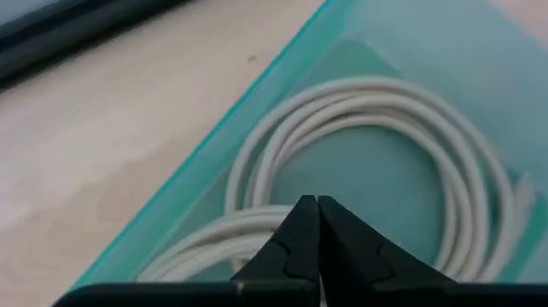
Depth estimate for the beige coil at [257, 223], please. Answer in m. 0.156 meters.
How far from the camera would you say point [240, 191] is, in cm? 17.1 centimeters.
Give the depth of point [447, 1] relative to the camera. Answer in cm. 20.5 centimeters.
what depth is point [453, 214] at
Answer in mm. 176 millimeters.
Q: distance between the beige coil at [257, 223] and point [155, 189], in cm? 5.9 centimeters.
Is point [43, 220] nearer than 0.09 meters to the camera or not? No.
